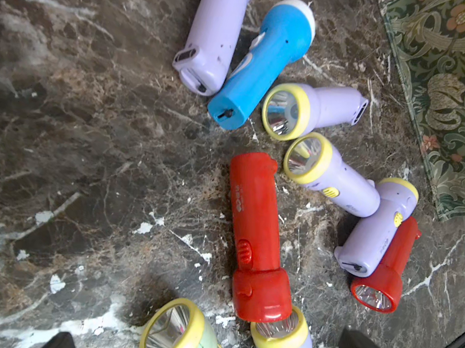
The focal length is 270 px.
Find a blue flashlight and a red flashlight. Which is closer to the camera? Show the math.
Blue flashlight: pixel (280, 45), depth ≈ 22.1 cm
Red flashlight: pixel (262, 285), depth ≈ 19.8 cm
Depths: 19.8 < 22.1
Closer: red flashlight
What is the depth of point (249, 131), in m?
0.250
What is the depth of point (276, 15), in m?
0.229
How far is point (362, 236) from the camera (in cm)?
28.8
